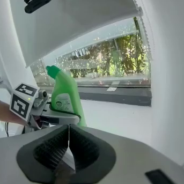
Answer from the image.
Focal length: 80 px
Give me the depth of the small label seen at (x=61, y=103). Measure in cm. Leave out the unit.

19.7

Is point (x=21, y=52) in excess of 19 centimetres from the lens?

yes

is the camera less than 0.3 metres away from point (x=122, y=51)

no

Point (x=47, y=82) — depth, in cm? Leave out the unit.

88.6

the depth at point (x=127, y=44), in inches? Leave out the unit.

16.8

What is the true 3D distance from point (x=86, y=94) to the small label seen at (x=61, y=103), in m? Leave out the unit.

0.275

